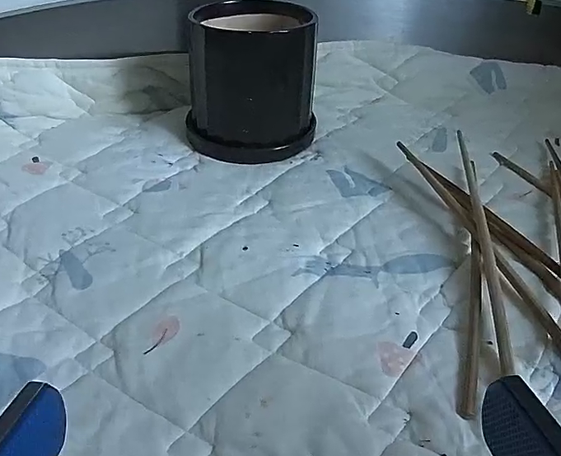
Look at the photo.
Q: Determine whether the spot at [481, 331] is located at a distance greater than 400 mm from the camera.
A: no
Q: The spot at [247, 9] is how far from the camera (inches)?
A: 16.7 in
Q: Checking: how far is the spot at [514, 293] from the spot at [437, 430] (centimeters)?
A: 11.4 cm
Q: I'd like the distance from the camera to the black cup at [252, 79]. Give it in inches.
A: 14.5 in
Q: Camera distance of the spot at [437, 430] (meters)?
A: 0.225 m
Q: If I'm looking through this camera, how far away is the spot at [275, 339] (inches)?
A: 10.6 in
